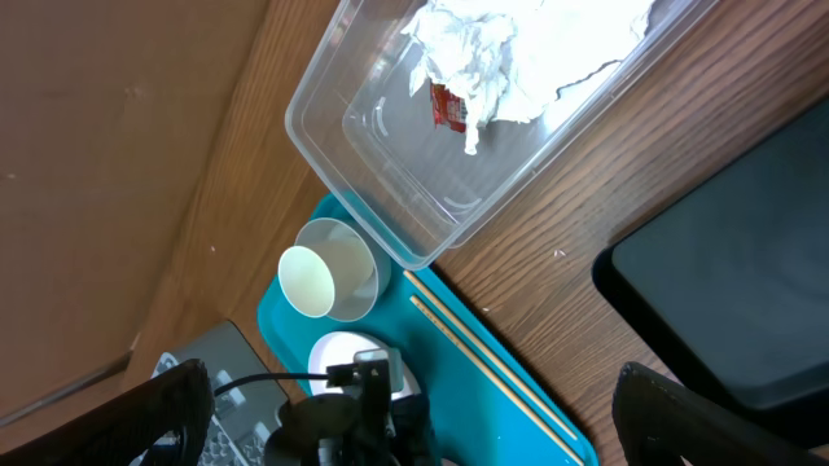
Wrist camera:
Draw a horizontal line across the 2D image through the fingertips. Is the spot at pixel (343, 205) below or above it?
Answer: above
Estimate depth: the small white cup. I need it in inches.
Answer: 16.2 inches
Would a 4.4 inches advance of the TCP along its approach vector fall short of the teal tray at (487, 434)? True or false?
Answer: true
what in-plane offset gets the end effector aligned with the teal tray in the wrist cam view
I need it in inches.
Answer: 3.3 inches to the right and 13.0 inches down
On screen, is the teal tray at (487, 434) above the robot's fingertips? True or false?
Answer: false
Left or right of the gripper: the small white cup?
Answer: left
